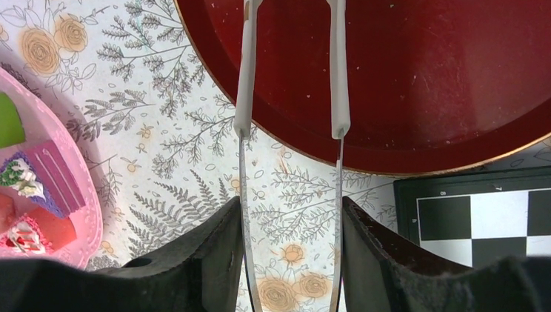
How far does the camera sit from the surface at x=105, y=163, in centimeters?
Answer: 31.8
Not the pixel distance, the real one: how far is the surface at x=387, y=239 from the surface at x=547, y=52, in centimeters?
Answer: 18.9
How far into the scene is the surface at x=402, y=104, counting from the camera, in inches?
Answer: 8.8
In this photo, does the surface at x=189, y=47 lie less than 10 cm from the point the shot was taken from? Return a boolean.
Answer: False
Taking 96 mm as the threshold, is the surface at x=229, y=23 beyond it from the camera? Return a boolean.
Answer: True
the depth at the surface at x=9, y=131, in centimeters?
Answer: 31.3
